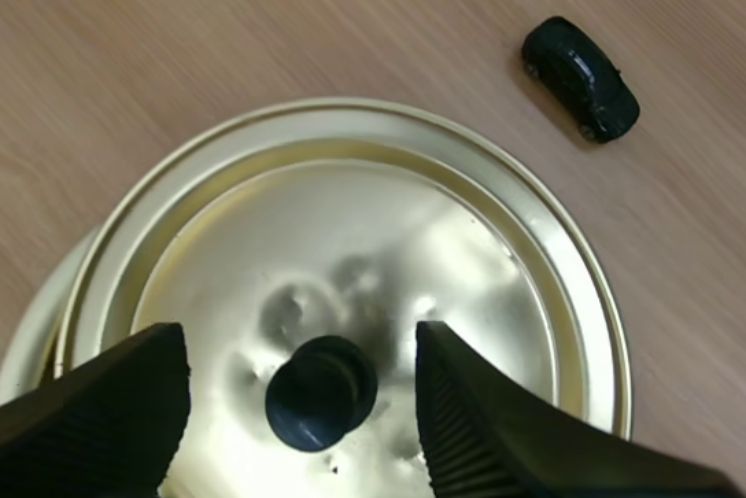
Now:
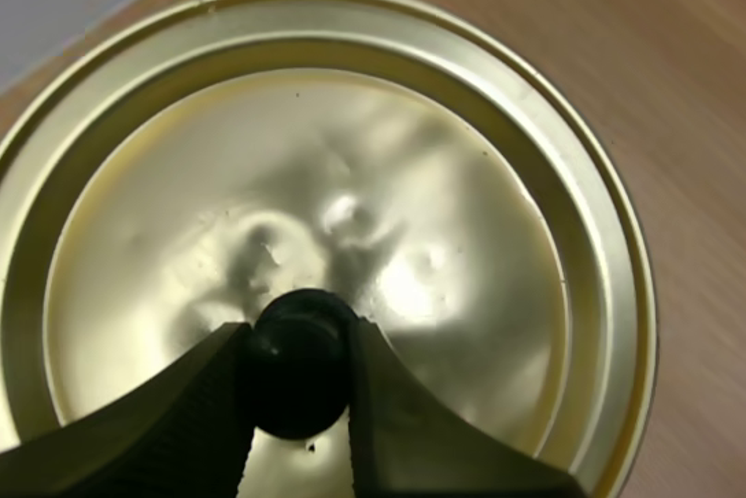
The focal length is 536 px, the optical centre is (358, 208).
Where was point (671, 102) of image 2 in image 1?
[681, 108]
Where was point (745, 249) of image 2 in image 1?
out of view
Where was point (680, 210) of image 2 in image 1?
[692, 237]
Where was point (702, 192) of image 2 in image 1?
[716, 216]
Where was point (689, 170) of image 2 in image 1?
[701, 190]
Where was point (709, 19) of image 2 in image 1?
[722, 11]
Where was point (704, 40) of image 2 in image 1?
[716, 36]
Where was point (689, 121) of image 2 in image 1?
[700, 131]
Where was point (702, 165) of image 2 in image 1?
[716, 183]
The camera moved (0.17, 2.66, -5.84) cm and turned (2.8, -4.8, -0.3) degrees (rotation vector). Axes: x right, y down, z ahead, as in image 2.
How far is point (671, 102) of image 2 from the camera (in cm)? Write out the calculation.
Same point in image 1: (681, 108)
Lens distortion: small
Without the rotation = (681, 108) rotated by (-2.8, 4.8, 0.3) degrees = (743, 132)
Parallax in x = 743 - 671 = 72 px
Pixels from centre = 743 - 358 = 385 px
Depth = (focal length * move right - pixels from centre * move ahead) / parallax = (536 * 0.17 - 385 * (-5.84)) / 72 = (91.12 - (-2248.4)) / 72 = 2339.52 / 72 = 32.5 cm
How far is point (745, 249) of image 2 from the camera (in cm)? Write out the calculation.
Same point in image 1: out of view, so can't triangulate
Depth ~ 30.2 cm
